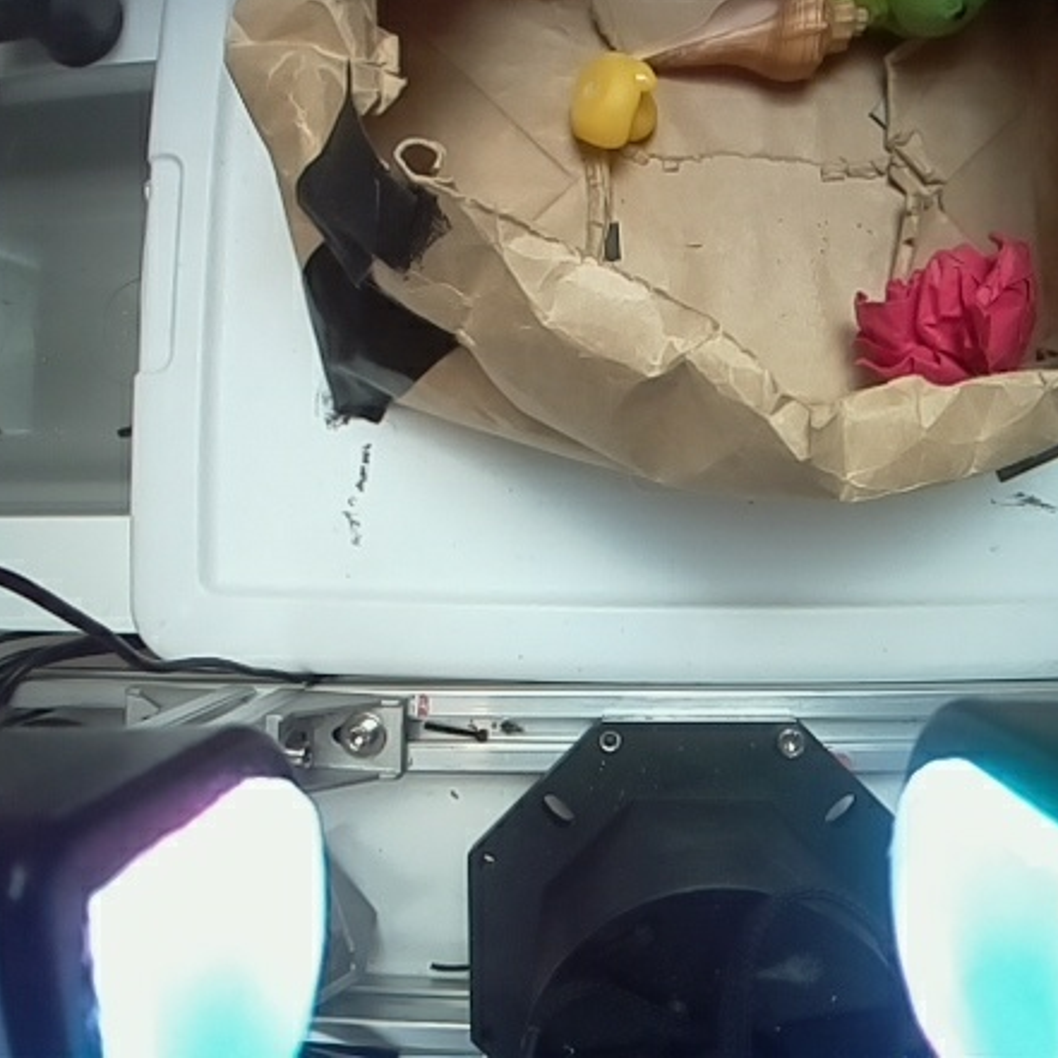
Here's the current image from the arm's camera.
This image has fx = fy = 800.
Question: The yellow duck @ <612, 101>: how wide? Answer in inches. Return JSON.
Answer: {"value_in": 1.1}

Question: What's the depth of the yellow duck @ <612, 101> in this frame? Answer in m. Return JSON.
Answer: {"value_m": 0.265}

